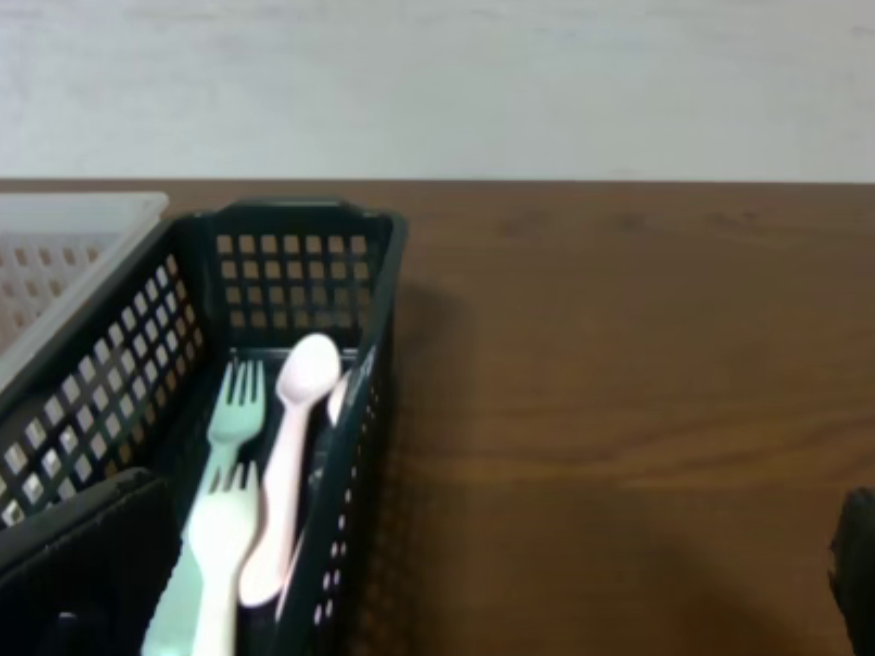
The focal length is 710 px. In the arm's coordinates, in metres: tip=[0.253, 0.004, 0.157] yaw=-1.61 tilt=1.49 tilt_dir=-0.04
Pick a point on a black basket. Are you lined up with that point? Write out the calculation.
Black basket: pixel (248, 276)
Spot straight below the gripper: below the picture
Error right in the picture ≈ -0.140 m
Error up in the picture ≈ 0.260 m
Picture right, in the arm's axes = (cos(yaw), sin(yaw)) = (cos(-1.61), sin(-1.61)) = (-0.039, -0.999)
Picture up, in the arm's axes = (-sin(yaw), cos(yaw)) = (0.999, -0.039)
Move = error right × picture right + error up × picture up = -0.140 × (-0.039, -0.999) + 0.260 × (0.999, -0.039) = (0.265, 0.130) m
Goal = tip + move = (0.253, 0.004) + (0.265, 0.130) = (0.518, 0.134) m
Distance to move = √(0.265² + 0.130²) = 0.295 m
Lined up (within 0.02 m)? 0.295 ≥ 0.02, so no
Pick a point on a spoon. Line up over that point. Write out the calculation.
Spoon: pixel (311, 374)
Spot straight below the gripper: below the picture
Error right in the picture ≈ -0.102 m
Error up in the picture ≈ 0.216 m
Picture right, in the arm's axes = (cos(yaw), sin(yaw)) = (cos(-1.61), sin(-1.61)) = (-0.039, -0.999)
Picture up, in the arm's axes = (-sin(yaw), cos(yaw)) = (0.999, -0.039)
Move = error right × picture right + error up × picture up = -0.102 × (-0.039, -0.999) + 0.216 × (0.999, -0.039) = (0.220, 0.093) m
Goal = tip + move = (0.253, 0.004) + (0.220, 0.093) = (0.473, 0.097) m
Distance to move = √(0.220² + 0.093²) = 0.239 m
Already lined up (within 0.02 m)? 0.239 ≥ 0.02, so no
